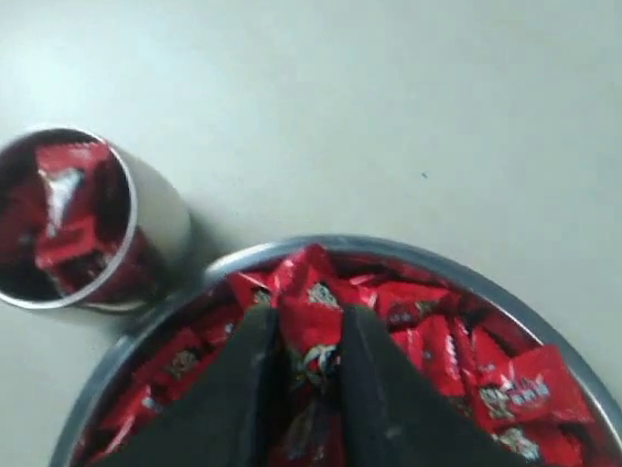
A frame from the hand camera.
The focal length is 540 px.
How far off is the bowl at (403, 253) from point (592, 363)?

3.9 inches

How far off is point (454, 329) from point (471, 22)?

6.3 inches

How far off is point (119, 50) from the cup at (156, 218)?

5.2 inches

How far off is point (593, 464) from point (43, 290)?

8.6 inches

